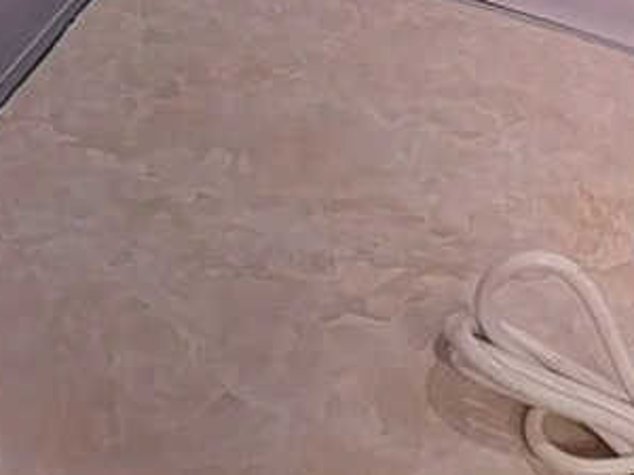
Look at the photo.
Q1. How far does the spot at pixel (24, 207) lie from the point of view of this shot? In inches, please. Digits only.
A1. 12.4

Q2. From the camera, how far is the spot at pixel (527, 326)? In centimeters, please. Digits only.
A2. 31.5

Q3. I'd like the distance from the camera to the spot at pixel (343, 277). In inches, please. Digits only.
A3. 12.5

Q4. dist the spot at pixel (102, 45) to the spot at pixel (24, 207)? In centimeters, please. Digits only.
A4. 12.2

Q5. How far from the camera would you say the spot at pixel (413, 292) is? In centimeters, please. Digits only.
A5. 31.9

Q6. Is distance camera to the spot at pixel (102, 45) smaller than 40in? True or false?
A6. True

